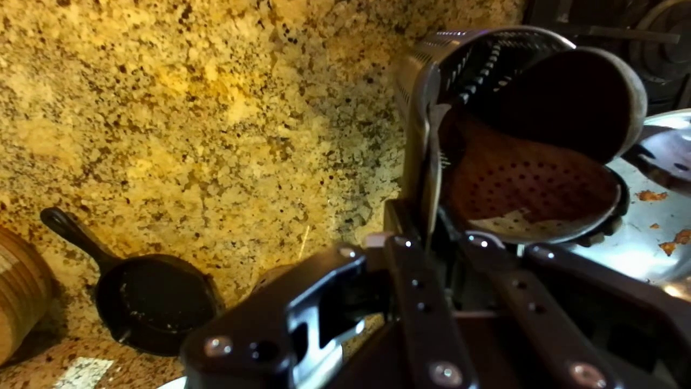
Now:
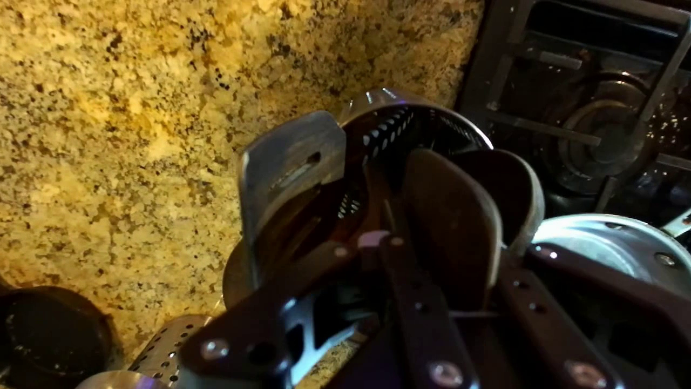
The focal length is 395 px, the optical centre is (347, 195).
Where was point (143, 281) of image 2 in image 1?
[236, 240]
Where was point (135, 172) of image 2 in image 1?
[218, 137]
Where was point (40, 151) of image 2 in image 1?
[130, 129]
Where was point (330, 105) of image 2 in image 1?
[396, 43]
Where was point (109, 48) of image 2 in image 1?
[181, 20]
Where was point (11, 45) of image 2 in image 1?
[92, 31]
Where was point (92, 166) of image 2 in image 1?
[178, 137]
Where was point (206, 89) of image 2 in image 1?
[275, 47]
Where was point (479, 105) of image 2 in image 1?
[548, 20]
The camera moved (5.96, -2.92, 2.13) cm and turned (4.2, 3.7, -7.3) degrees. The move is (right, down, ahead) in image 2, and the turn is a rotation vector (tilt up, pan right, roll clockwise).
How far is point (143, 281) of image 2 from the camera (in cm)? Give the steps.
Same point in image 1: (236, 240)
Lens distortion: small
Corrected for the turn = (236, 240) rotated by (-4.2, -3.7, 7.3) degrees = (200, 254)
Shift in x = 200 - 143 = 57 px
Pixels from centre = 200 - 347 = -147 px
Depth = (focal length × move right - pixels from centre × move ahead) / shift = (395 × 5.96 - (-147) × 2.13) / 57 = (2354.2 - (-313.11)) / 57 = 2667.31 / 57 = 46.8 cm
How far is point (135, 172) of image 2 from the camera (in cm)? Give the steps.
Same point in image 1: (218, 137)
Lens distortion: small
Corrected for the turn = (218, 137) rotated by (-4.2, -3.7, 7.3) degrees = (197, 148)
Shift in x = 197 - 135 = 62 px
Pixels from centre = 197 - 347 = -150 px
Depth = (focal length × move right - pixels from centre × move ahead) / shift = (395 × 5.96 - (-150) × 2.13) / 62 = (2354.2 - (-319.5)) / 62 = 2673.7 / 62 = 43.1 cm
